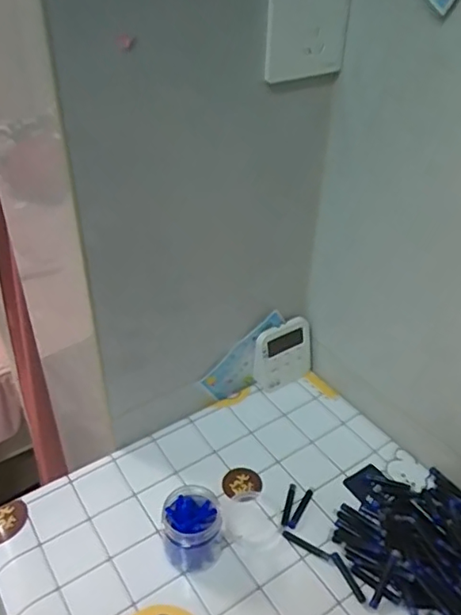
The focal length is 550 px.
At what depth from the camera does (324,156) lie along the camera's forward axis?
22.48 inches

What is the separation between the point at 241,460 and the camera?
583 millimetres

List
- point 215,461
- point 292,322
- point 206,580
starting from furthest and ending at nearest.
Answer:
point 292,322, point 215,461, point 206,580

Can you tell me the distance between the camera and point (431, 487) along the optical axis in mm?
556

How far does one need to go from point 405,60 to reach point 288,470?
1.313 feet

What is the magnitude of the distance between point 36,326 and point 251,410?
692 mm

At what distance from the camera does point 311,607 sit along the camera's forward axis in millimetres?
463

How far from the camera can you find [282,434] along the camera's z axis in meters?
0.612

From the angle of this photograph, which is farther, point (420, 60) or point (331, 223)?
point (331, 223)

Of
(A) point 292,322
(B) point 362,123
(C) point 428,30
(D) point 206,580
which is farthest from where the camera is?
(A) point 292,322

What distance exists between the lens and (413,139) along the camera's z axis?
19.08 inches

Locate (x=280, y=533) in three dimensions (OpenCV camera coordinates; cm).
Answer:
(4.7, 21.3, 51.4)

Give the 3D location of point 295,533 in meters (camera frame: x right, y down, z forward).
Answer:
(0.061, 0.214, 0.515)

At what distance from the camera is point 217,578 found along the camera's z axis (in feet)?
1.574

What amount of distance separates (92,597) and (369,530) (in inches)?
10.04

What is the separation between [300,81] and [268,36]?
5.2 cm

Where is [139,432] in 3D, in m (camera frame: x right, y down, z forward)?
(-0.099, 0.137, 0.595)

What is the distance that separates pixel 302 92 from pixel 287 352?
0.962 ft

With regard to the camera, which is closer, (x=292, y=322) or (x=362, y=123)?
(x=362, y=123)

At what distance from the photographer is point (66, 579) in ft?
1.547

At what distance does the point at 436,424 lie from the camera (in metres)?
0.573

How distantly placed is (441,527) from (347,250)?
0.294m
